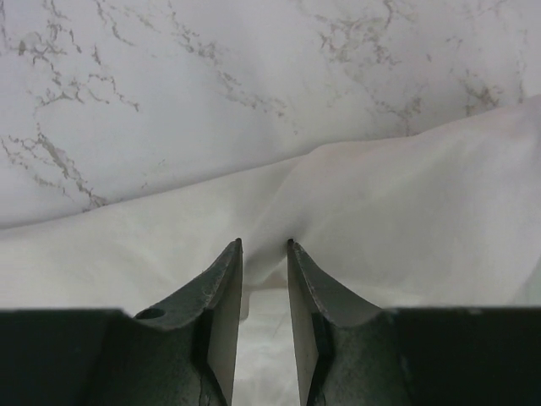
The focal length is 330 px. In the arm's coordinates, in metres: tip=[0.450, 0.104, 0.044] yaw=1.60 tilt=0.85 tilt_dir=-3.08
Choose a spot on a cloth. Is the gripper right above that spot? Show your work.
Cloth: pixel (425, 219)
Where the gripper would land: (266, 242)
Offset right in the picture ≈ 0.083 m
Offset up in the picture ≈ 0.011 m
Picture right, in the arm's axes = (cos(yaw), sin(yaw)) = (cos(1.60), sin(1.60)) = (-0.029, 1.000)
Picture up, in the arm's axes = (-sin(yaw), cos(yaw)) = (-1.000, -0.029)
Move = offset right × picture right + offset up × picture up = 0.083 × (-0.029, 1.000) + 0.011 × (-1.000, -0.029) = (-0.013, 0.083) m
Goal = tip + move = (0.450, 0.104) + (-0.013, 0.083) = (0.437, 0.187) m
Distance to move = √((-0.013)² + 0.083²) = 0.084 m
Lined up (within 0.02 m)? 0.084 ≥ 0.02, so no
